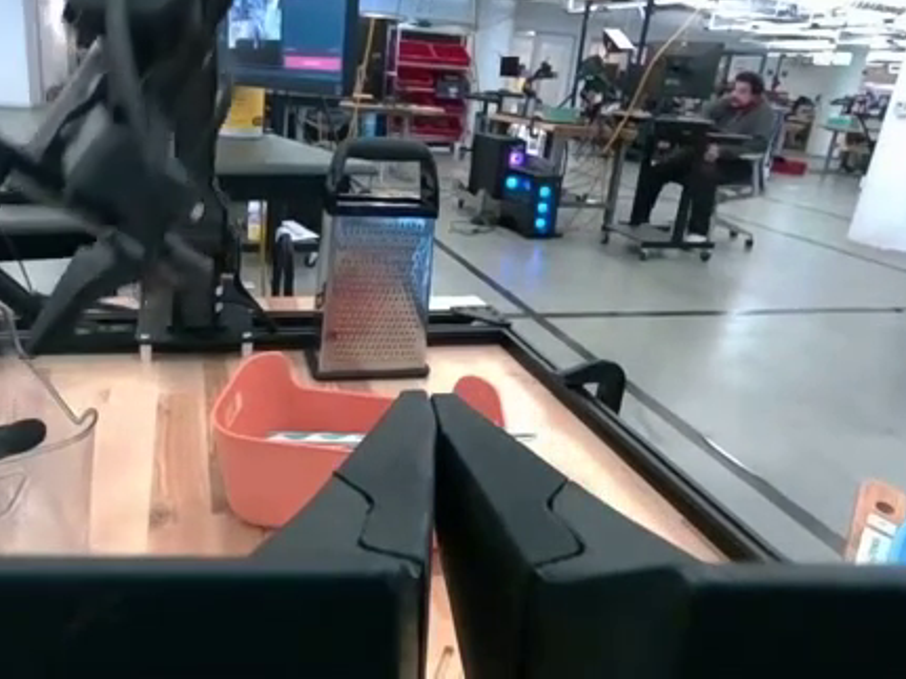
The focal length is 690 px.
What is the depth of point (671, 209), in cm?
541.2
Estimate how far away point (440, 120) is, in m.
5.383
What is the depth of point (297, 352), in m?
0.775
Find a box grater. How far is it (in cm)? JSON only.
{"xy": [377, 225], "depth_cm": 68.2}
